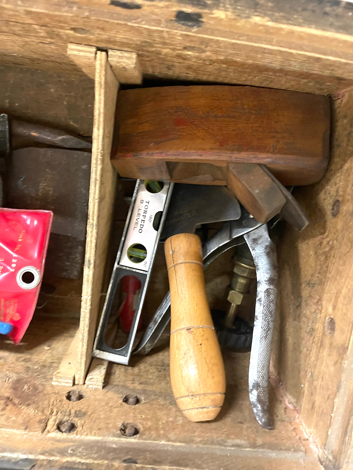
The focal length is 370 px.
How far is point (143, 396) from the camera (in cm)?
33.3
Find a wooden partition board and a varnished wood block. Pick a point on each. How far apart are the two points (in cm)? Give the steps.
Wooden partition board: pixel (97, 203), depth ~ 31.7 cm
Varnished wood block: pixel (221, 132), depth ~ 30.3 cm
Offset across the image ~ 11.9 cm
Depth offset = 31.7 - 30.3 = 1.4 cm
Total distance = sqrt(offset across the image**2 + depth offset**2) = sqrt(11.9**2 + 1.4**2) = 12.0 cm
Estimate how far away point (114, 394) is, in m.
0.33
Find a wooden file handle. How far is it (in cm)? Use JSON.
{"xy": [192, 333], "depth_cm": 31.9}
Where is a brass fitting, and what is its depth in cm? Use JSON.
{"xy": [239, 286], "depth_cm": 39.1}
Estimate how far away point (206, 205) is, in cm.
36.5
